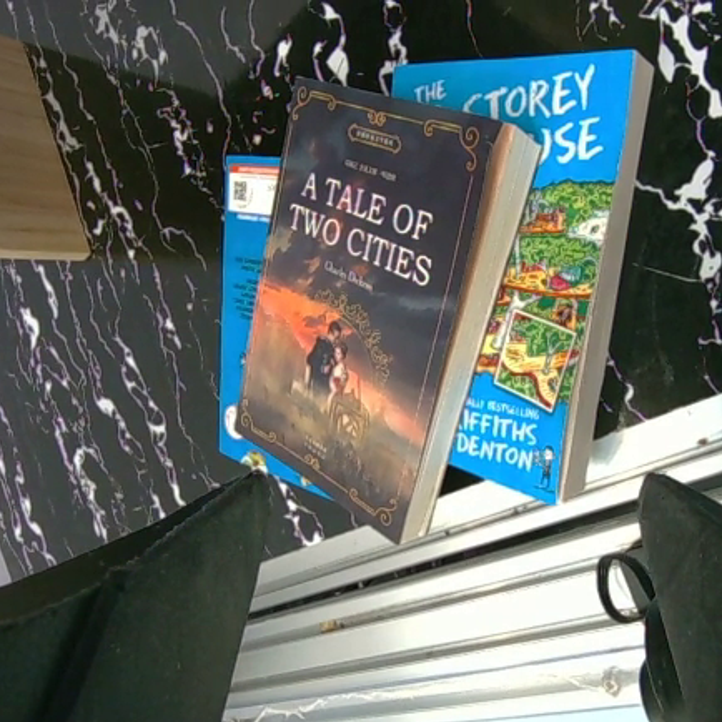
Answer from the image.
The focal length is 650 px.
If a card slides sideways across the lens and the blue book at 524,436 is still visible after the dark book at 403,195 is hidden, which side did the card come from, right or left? Left
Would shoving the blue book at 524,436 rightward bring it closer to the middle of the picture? No
